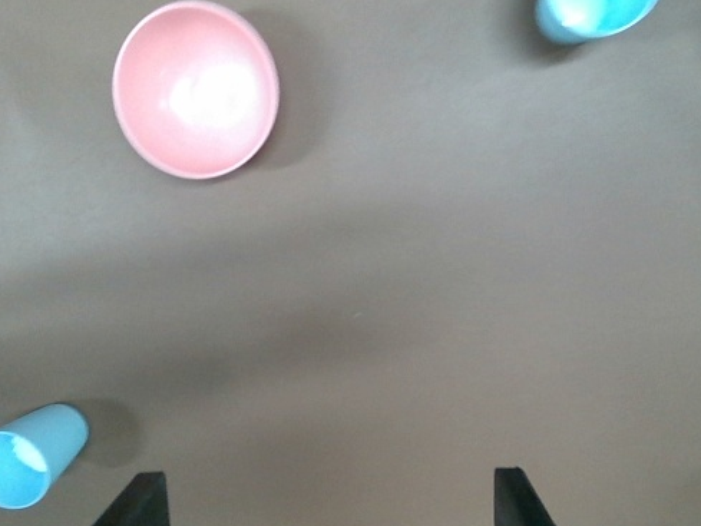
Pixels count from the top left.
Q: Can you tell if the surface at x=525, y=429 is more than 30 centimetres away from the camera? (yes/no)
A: yes
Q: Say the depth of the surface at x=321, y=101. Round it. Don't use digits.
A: forty-nine centimetres
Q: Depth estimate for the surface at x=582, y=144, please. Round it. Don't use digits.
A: forty-seven centimetres
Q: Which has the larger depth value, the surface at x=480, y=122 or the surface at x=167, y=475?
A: the surface at x=167, y=475
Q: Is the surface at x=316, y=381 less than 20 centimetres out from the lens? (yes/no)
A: no
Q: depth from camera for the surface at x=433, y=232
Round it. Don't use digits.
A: fifty centimetres
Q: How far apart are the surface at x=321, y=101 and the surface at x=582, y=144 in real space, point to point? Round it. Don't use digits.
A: twenty-three centimetres
